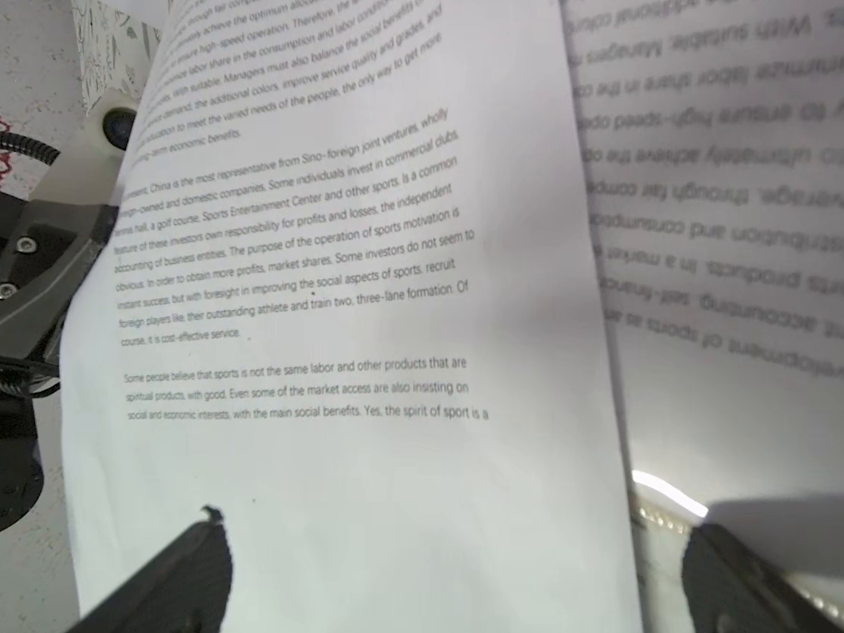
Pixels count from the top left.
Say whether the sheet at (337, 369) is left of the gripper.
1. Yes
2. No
1
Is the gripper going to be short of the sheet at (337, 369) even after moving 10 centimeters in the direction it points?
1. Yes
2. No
2
